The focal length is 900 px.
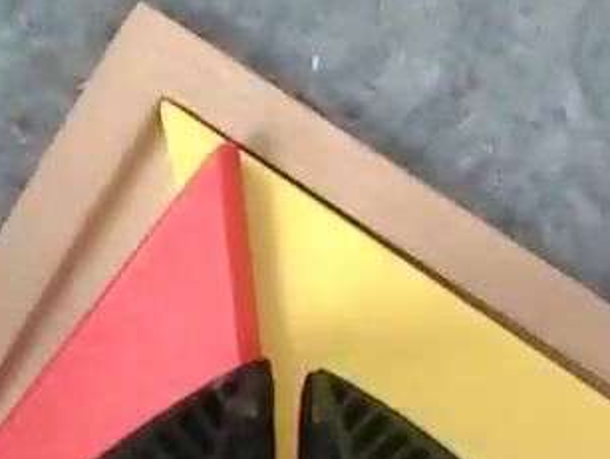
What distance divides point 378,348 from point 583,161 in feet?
0.14

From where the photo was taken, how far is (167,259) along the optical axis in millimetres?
125

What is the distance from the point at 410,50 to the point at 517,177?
0.03m

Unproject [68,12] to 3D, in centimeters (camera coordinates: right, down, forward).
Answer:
(-3.6, -3.3, 14.0)

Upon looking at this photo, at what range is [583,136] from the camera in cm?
14.0

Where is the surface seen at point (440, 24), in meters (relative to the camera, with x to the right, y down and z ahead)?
(0.021, -0.032, 0.139)

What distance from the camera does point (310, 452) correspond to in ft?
0.37

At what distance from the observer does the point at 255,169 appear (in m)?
0.13

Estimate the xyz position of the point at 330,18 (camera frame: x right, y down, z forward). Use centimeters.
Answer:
(0.4, -3.2, 13.9)

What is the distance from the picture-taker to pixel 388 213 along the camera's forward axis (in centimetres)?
13.2

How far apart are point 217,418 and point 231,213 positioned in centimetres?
2.9

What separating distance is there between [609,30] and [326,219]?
0.174 feet

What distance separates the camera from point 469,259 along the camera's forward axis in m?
0.13

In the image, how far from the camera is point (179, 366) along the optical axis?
0.12 metres

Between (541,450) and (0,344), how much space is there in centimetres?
8.2

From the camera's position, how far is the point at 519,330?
137 millimetres

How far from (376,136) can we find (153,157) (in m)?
0.04

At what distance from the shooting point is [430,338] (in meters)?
0.13
